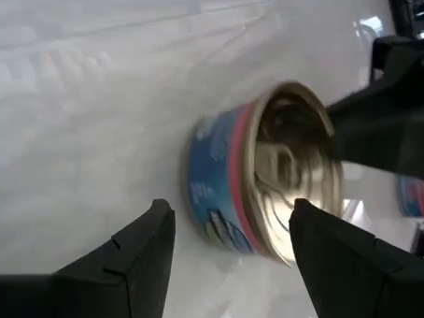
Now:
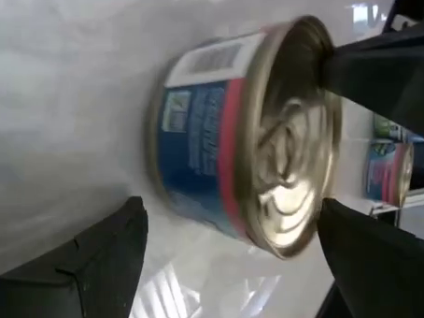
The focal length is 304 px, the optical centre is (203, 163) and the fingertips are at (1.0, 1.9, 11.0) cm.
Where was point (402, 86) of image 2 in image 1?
[398, 146]
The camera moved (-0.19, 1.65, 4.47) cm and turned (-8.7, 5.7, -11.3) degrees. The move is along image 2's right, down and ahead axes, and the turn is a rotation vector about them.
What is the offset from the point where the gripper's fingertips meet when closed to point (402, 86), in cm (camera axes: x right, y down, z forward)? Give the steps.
Same point in image 1: (398, 146)
Lens distortion: small
Corrected for the turn = (398, 146) rotated by (8.7, -5.7, 11.3) degrees = (364, 136)
Disparity in y = 136 − 86 = 50 px
Pixels from centre = 136 − 163 = -27 px
Depth = (focal length × move down − pixels from centre × move ahead) / disparity = (304 × 1.65 − (-27) × 4.47) / 50 = (501.6 − (-120.69)) / 50 = 622.29 / 50 = 12.4 cm
Right of the camera = (x − centre x) × depth / focal length = (402 − 203) × 12.4 / 304 = 8.1 cm
Down from the camera = (y − centre y) × depth / focal length = (86 − 163) × 12.4 / 304 = -3.1 cm
From the fingertips = (right, down, depth) − fingertips = (8.1, -3.1, 12.4) − (1.0, 1.9, 11.0) = (7.1, -5.0, 1.4) cm
Would the fingertips close on that exact spot? no
